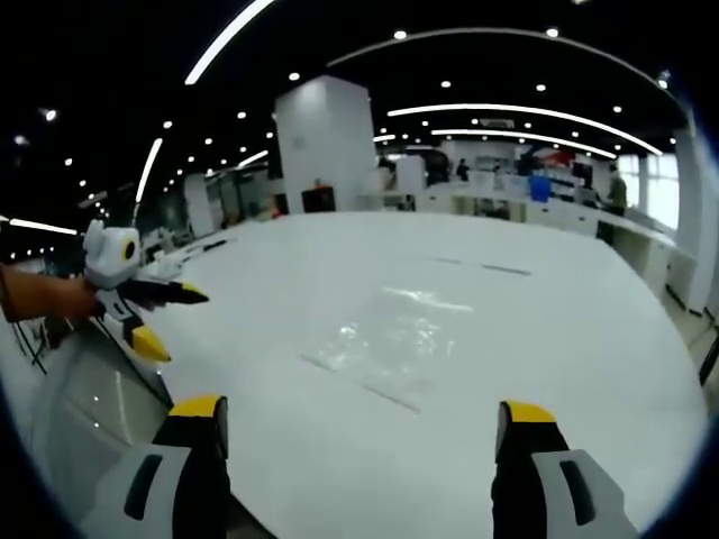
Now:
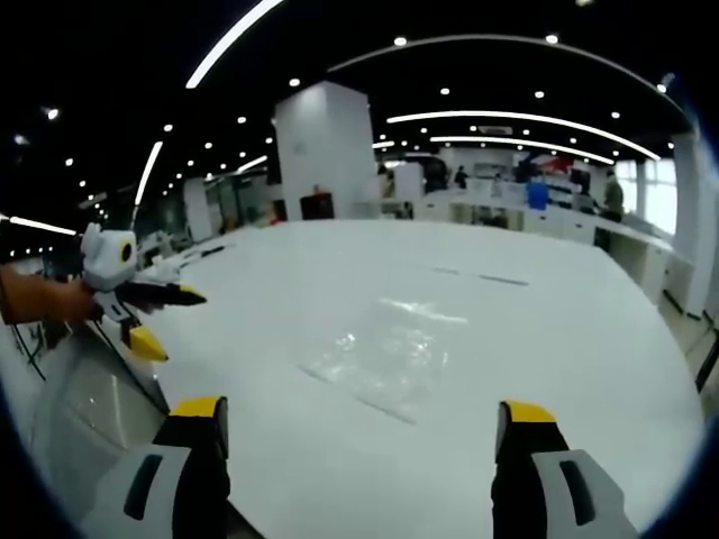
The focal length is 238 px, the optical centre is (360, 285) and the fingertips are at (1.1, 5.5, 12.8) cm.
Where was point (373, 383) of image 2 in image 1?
[379, 372]
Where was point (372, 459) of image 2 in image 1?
[377, 449]
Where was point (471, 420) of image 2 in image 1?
[475, 409]
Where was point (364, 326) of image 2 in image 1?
[367, 315]
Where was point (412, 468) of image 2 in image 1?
[417, 458]
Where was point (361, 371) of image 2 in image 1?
[365, 360]
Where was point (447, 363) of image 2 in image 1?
[452, 351]
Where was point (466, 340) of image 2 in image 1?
[470, 328]
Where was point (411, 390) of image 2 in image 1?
[416, 378]
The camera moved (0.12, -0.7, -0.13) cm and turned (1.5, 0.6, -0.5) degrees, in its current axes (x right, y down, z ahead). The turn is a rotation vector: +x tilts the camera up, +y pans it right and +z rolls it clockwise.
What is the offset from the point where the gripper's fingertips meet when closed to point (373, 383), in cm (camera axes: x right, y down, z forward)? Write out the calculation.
In image 1: (379, 372)
Lens distortion: small
Corrected for the turn = (379, 372) rotated by (-1.5, -0.6, 0.5) degrees = (376, 379)
Parallax in y = 379 − 383 = -4 px, too small to triangulate
Estimated depth ≈ 25.8 cm
Right of the camera ≈ 1.5 cm
Down from the camera ≈ 11.3 cm
Offset = (right, down, depth) − fingertips = (1.5, 11.3, 25.8) − (1.1, 5.5, 12.8) = (0.4, 5.8, 13.0) cm
Between the fingers? no
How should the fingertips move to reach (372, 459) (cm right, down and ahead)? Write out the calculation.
In image 1: (377, 449)
Lens distortion: too large to triangulate
Estimated depth ≈ 17.0 cm
Right of the camera ≈ 1.0 cm
Down from the camera ≈ 15.5 cm
Offset = (right, down, depth) − fingertips = (1.0, 15.5, 17.0) − (1.1, 5.5, 12.8) = (-0.1, 10.0, 4.2) cm
Between the fingers? no
